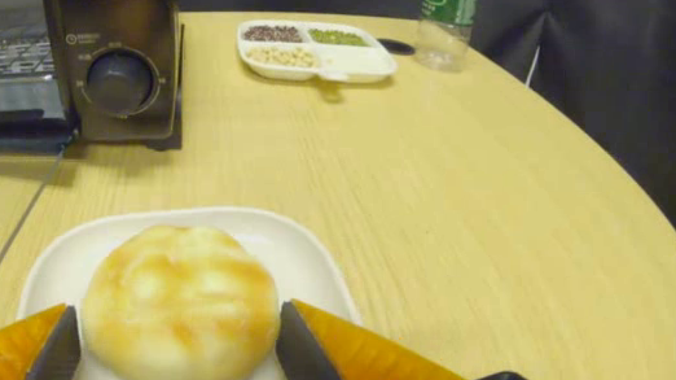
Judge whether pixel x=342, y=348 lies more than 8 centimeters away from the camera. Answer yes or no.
yes
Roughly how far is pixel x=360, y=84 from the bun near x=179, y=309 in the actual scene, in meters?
approx. 0.339 meters
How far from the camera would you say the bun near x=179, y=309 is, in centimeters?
approx. 12.3 centimeters
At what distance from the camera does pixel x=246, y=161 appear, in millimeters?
approx. 276 millimeters
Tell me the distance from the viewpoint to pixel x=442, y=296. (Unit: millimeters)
approx. 211 millimeters
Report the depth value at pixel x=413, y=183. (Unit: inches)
approx. 11.4 inches
